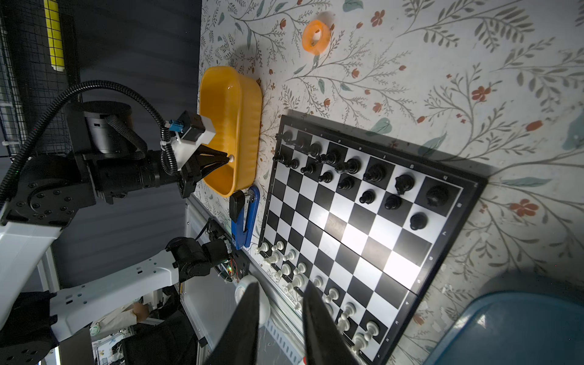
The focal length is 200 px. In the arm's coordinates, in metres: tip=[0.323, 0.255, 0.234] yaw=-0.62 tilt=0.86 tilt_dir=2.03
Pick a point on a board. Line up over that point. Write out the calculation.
Board: at (356, 242)
Spot straight below the gripper: (405, 210)
Offset right in the picture ≈ -0.059 m
Offset up in the picture ≈ -0.055 m
Picture right, in the arm's axes = (cos(yaw), sin(yaw)) = (cos(-0.62), sin(-0.62)) = (0.814, -0.581)
Picture up, in the arm's axes = (-sin(yaw), cos(yaw)) = (0.581, 0.814)
Move = offset right × picture right + offset up × picture up = -0.059 × (0.814, -0.581) + (-0.055) × (0.581, 0.814) = (-0.080, -0.010) m
New position = tip + move = (0.323, 0.255) + (-0.080, -0.010) = (0.243, 0.245) m
Length of the move = √((-0.080)² + (-0.010)²) = 0.081 m
Lined up before the move (within 0.02 m)? 0.081 ≥ 0.02, so no
